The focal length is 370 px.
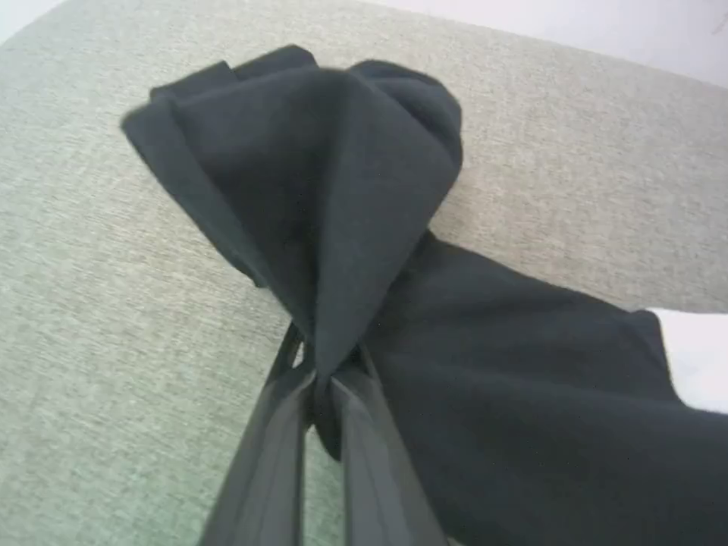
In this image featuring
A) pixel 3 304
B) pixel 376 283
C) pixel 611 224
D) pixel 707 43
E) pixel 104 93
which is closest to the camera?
pixel 376 283

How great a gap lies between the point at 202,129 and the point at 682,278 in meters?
0.178

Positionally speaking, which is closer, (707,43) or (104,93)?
(104,93)

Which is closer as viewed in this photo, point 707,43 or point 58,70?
point 58,70

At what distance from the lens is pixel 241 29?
238 millimetres

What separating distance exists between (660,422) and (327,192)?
0.122m

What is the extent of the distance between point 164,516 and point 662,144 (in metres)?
0.264

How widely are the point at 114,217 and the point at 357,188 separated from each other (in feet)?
0.356

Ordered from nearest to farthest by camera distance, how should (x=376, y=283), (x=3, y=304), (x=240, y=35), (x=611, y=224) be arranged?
(x=376, y=283), (x=3, y=304), (x=611, y=224), (x=240, y=35)

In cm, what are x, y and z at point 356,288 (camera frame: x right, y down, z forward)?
(-0.2, 0.4, 10.3)

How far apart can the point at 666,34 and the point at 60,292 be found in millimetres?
505

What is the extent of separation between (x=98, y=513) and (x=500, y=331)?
0.137 metres

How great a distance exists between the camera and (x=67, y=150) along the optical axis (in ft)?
0.546

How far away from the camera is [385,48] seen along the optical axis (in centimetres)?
23.1

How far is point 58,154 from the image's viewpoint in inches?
6.50

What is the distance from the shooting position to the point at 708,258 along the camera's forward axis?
0.504 ft

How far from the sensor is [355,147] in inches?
4.44

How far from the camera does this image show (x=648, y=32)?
1.143ft

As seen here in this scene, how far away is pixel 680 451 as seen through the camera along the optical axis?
0.115 metres

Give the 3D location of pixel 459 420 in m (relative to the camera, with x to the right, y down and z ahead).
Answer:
(0.030, 0.046, 0.120)

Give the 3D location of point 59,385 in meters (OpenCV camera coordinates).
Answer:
(-0.101, 0.038, 0.115)

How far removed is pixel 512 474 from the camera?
0.377ft
